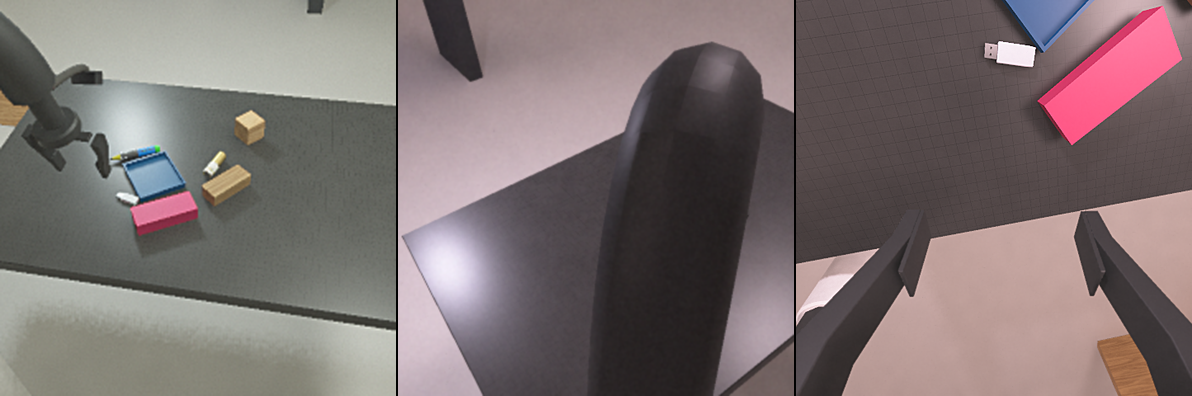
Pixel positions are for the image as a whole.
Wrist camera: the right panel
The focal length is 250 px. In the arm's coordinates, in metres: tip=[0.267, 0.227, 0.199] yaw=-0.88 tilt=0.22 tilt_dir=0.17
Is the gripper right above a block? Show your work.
Block: at (1112, 75)
Spot straight below the gripper: (988, 142)
Gap right in the image ≈ 0.116 m
Gap up in the image ≈ 0.070 m
Image right, in the arm's axes = (cos(yaw), sin(yaw)) = (cos(-0.88), sin(-0.88)) = (0.637, -0.771)
Image up, in the arm's axes = (-sin(yaw), cos(yaw)) = (0.771, 0.637)
Move = gap right · image right + gap up · image up = 0.116 · (0.637, -0.771) + 0.070 · (0.771, 0.637) = (0.128, -0.045) m
Target = tip + move = (0.267, 0.227) + (0.128, -0.045) = (0.395, 0.182) m
Length of the move = √(0.128² + (-0.045)²) = 0.136 m
Lined up (within 0.02 m)? 0.136 ≥ 0.02, so no
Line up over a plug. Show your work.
Plug: at (1011, 54)
Spot straight below the gripper: (988, 142)
Gap right in the image ≈ 0.023 m
Gap up in the image ≈ 0.086 m
Image right, in the arm's axes = (cos(yaw), sin(yaw)) = (cos(-0.88), sin(-0.88)) = (0.637, -0.771)
Image up, in the arm's axes = (-sin(yaw), cos(yaw)) = (0.771, 0.637)
Move = gap right · image right + gap up · image up = 0.023 · (0.637, -0.771) + 0.086 · (0.771, 0.637) = (0.081, 0.037) m
Target = tip + move = (0.267, 0.227) + (0.081, 0.037) = (0.348, 0.264) m
Length of the move = √(0.081² + 0.037²) = 0.089 m
Lined up before the move (within 0.02 m)? 0.089 ≥ 0.02, so no
